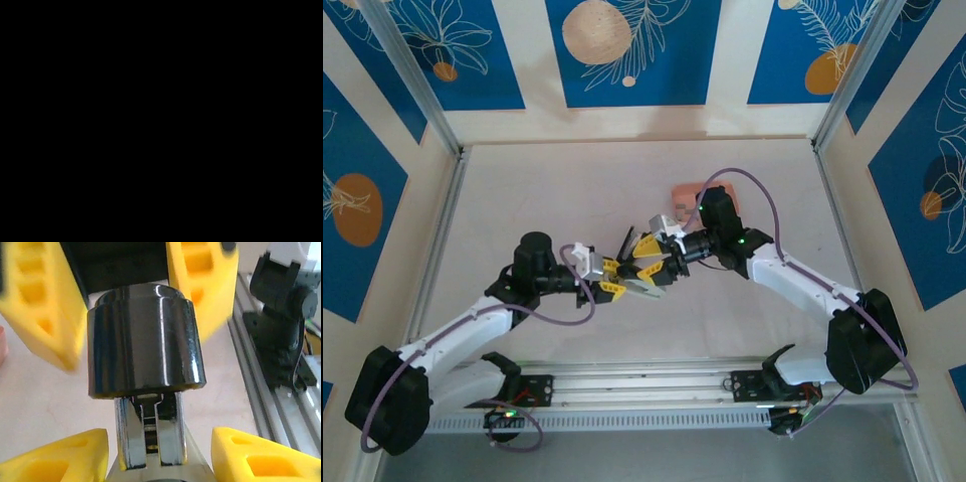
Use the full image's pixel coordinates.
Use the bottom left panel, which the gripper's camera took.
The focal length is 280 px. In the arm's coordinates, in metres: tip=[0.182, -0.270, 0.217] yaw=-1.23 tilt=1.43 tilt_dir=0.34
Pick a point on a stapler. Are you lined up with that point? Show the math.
Stapler: at (144, 346)
Going straight down, the gripper lands at: (160, 442)
Offset right in the image ~ -0.002 m
Offset up in the image ~ -0.012 m (as if seen from straight overhead; perspective puts the point's pixel above the landing spot)
Image right, in the arm's axes = (cos(yaw), sin(yaw)) = (cos(-1.23), sin(-1.23)) = (0.334, -0.942)
Image up, in the arm's axes = (-sin(yaw), cos(yaw)) = (0.942, 0.334)
Move = offset right * image right + offset up * image up = -0.002 * (0.334, -0.942) + (-0.012) * (0.942, 0.334) = (-0.012, -0.002) m
Goal = tip + move = (0.182, -0.270) + (-0.012, -0.002) = (0.170, -0.272) m
Distance to move = sqrt((-0.012)**2 + (-0.002)**2) = 0.012 m
Lined up (within 0.02 m)? 0.012 < 0.02, so yes
